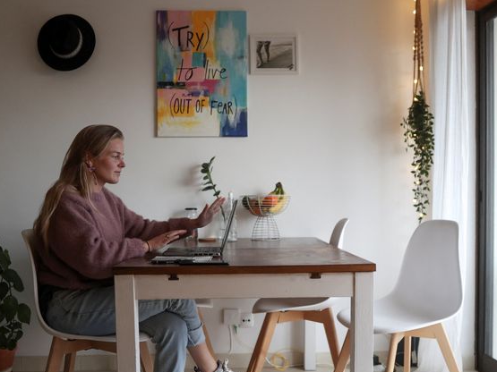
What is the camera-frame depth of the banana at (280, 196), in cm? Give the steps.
Opposite edges: (277, 181), (280, 212)
Actual size across the line of sight ≈ 16.6 cm
Size in pixels = √((280 - 277)² + (212 - 181)²) = 31 px
Focal length ≈ 550 px
Depth = focal length × actual size / size in pixels = 550 × 16.6 / 31 = 294.5 cm
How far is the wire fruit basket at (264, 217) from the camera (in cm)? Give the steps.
Opposite edges: (265, 194), (265, 241)
Actual size across the line of sight ≈ 25.2 cm
Size in pixels = 241 - 194 = 47 px
Depth = focal length × actual size / size in pixels = 550 × 25.2 / 47 = 294.9 cm
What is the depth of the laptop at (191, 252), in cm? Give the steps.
Opposite edges: (150, 262), (237, 203)
Actual size across the line of sight ≈ 36.6 cm
Size in pixels = √((237 - 150)² + (262 - 203)²) = 105 px
Depth = focal length × actual size / size in pixels = 550 × 36.6 / 105 = 191.7 cm
